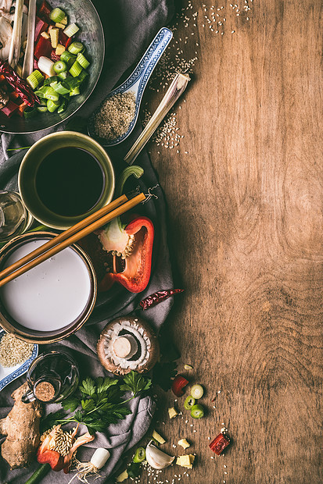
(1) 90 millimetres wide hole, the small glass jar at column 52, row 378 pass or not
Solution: Yes
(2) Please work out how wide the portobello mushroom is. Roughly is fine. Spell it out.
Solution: Sixty-one millimetres
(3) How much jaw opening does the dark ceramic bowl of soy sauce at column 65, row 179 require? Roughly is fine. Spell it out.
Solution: Ninety-three millimetres
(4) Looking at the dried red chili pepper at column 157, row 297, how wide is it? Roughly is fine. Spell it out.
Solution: Eleven millimetres
